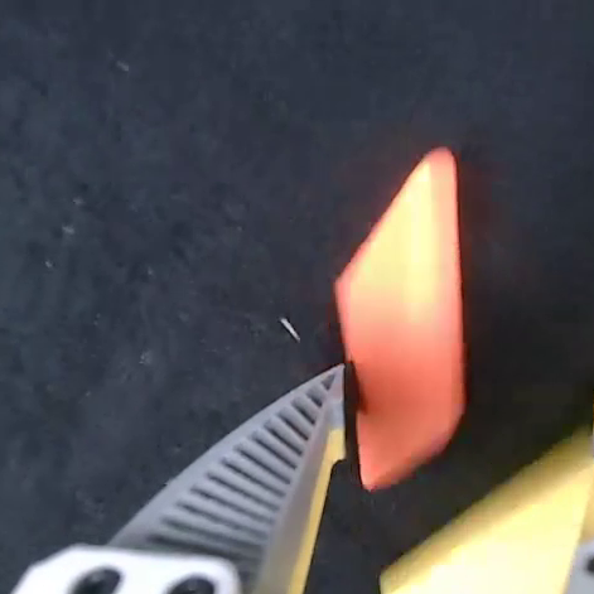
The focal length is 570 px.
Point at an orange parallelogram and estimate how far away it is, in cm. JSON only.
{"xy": [397, 293], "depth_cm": 10.6}
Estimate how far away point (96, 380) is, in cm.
11.5
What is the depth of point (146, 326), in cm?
11.1
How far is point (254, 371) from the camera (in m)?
0.12
